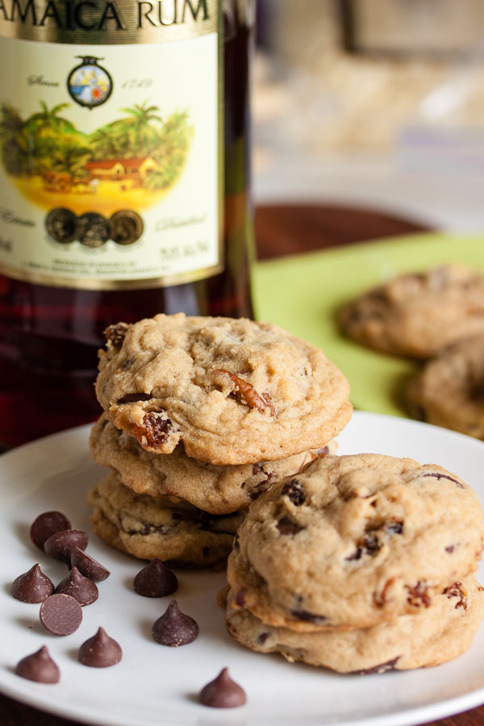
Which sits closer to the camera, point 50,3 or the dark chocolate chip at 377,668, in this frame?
The dark chocolate chip at 377,668 is the nearer one.
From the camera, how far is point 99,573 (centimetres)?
Approximately 35.2 centimetres.
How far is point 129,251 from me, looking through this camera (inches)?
Point 129,251 sits about 16.9 inches away.
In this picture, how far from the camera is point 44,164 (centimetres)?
Point 44,164 sits about 42.0 centimetres away.
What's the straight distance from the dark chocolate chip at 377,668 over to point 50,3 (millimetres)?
Around 201 millimetres.
